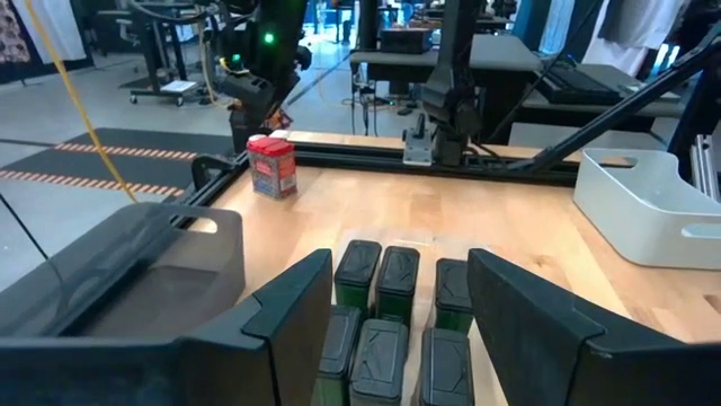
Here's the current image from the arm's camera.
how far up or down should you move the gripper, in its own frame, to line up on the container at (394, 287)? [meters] down: 0.100 m
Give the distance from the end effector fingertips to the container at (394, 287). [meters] 0.180 m
